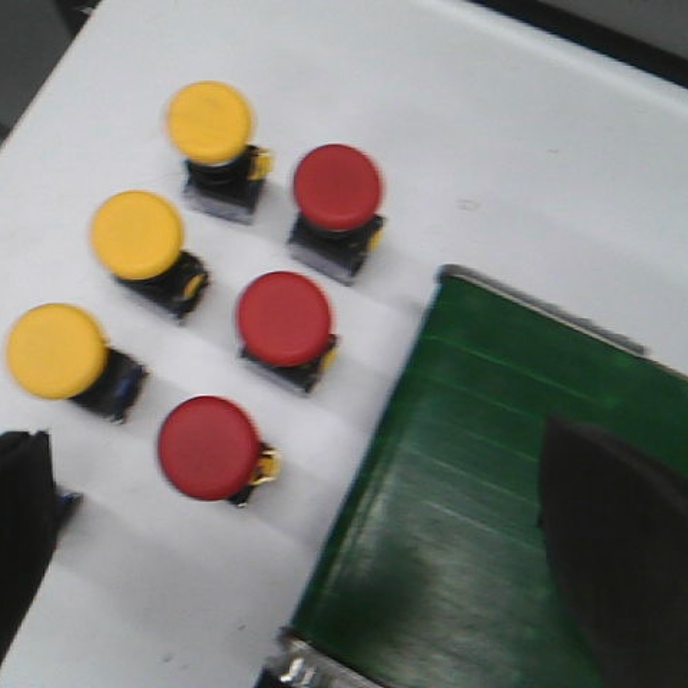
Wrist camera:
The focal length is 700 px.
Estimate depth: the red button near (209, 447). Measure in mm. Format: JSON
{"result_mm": 254}
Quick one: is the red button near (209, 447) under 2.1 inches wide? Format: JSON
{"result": true}
